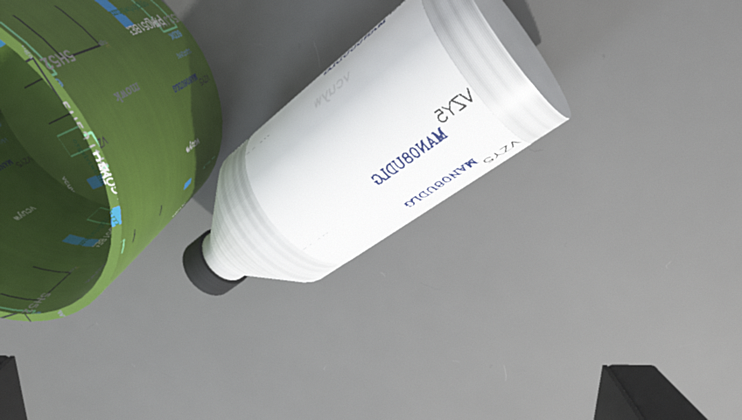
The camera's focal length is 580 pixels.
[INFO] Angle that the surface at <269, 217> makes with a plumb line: 77°
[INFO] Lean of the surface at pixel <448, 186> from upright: 41°
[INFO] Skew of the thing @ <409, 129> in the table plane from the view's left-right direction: 41°
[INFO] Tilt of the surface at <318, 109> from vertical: 42°
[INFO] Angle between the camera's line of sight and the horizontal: 59°
